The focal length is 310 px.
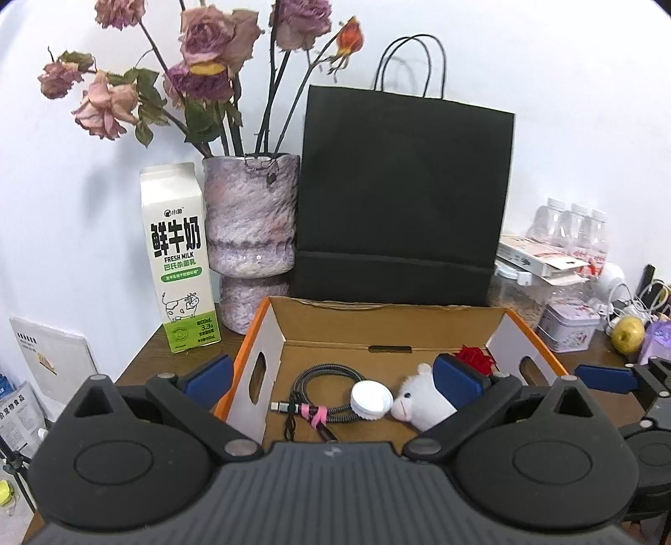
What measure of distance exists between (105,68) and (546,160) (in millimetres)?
795

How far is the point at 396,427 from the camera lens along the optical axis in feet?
0.910

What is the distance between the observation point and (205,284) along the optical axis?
357 millimetres

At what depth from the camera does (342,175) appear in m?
0.337

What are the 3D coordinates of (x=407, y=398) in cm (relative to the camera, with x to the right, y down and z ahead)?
(6.9, 11.2, 27.3)

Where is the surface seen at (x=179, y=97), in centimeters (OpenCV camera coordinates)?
(-18.4, -21.6, 29.4)

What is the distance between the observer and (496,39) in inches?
13.07

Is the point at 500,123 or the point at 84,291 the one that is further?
the point at 84,291

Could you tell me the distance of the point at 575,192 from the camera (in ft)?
1.392

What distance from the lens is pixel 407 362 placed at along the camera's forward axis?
382mm

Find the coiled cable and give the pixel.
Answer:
(313, 392)

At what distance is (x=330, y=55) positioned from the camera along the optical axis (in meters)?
0.194

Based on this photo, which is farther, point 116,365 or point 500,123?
point 116,365

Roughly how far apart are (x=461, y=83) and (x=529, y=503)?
50.0cm

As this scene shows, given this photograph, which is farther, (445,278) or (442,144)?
(445,278)

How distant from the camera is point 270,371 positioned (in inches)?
12.82

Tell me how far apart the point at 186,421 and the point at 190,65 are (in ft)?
0.889

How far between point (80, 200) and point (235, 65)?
18.37 inches
